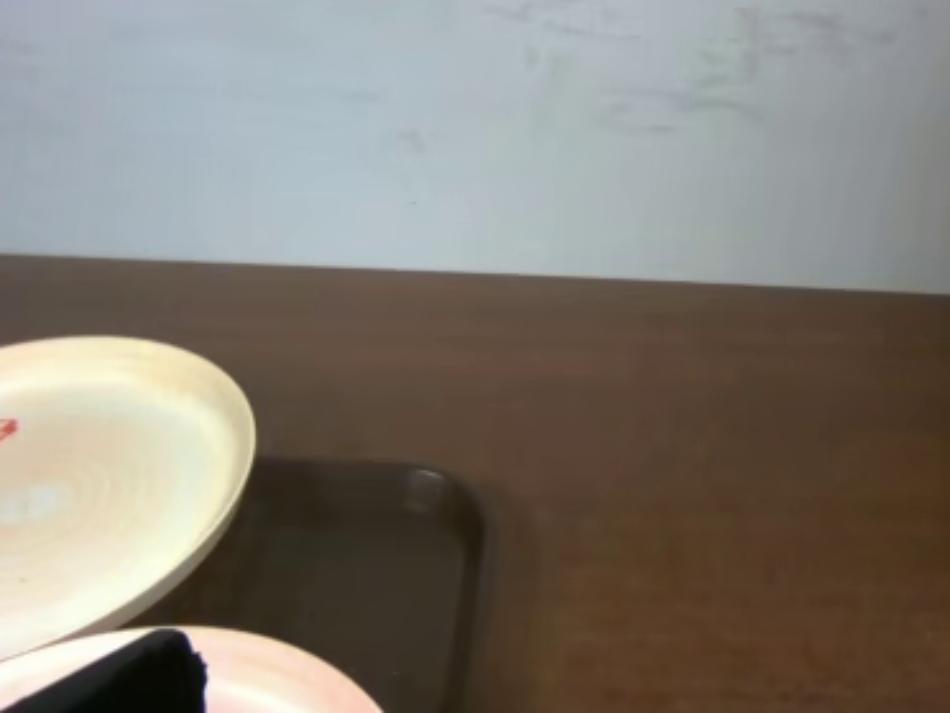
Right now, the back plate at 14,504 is 14 inches from the gripper tips.
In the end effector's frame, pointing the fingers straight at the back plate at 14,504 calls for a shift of 10 inches to the left and 5 inches down.
